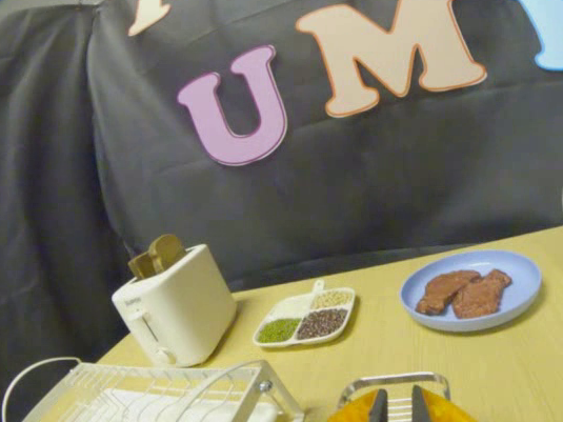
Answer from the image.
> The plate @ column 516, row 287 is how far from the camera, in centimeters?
35.4cm
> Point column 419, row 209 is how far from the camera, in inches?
27.5in
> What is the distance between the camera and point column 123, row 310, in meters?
0.499m
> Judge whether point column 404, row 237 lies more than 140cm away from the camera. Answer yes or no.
no
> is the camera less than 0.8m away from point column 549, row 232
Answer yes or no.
yes
